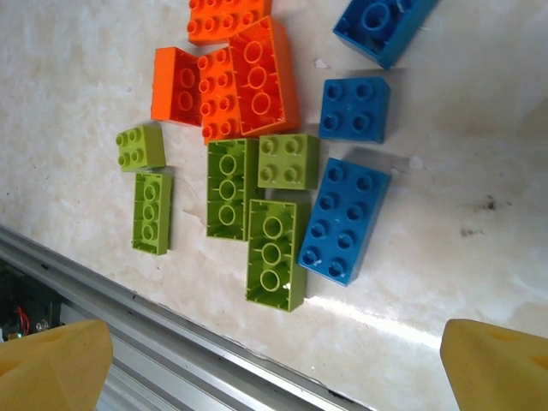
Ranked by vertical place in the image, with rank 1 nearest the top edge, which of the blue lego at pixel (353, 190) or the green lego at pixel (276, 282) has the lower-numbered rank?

The blue lego

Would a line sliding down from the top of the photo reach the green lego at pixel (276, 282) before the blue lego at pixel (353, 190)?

No

